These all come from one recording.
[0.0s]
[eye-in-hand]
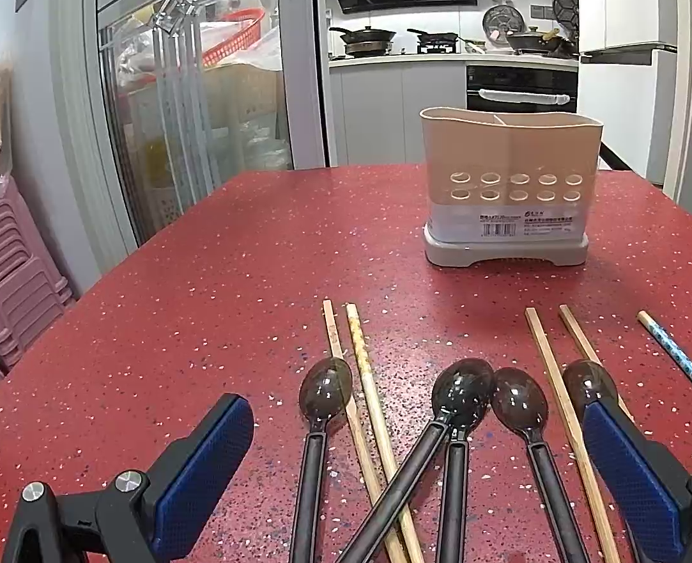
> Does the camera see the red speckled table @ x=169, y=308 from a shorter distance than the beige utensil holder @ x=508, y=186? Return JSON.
{"result": false}
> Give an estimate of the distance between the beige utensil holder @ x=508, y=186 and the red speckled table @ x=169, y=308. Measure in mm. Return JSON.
{"result_mm": 316}
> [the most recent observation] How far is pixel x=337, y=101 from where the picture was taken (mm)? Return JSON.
{"result_mm": 2059}
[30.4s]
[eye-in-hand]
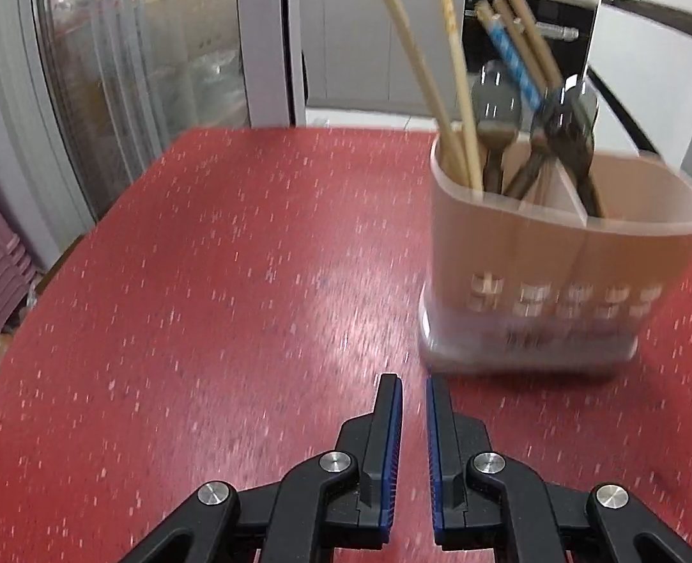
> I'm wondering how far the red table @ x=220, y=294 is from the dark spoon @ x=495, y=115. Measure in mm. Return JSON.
{"result_mm": 237}
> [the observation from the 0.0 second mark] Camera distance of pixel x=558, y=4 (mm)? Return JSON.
{"result_mm": 1676}
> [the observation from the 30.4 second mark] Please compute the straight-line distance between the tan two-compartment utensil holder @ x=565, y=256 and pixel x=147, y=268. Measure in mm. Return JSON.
{"result_mm": 339}
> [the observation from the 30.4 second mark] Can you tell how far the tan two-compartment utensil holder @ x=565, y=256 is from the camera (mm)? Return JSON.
{"result_mm": 155}
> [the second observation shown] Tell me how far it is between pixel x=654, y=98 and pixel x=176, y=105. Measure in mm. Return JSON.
{"result_mm": 923}
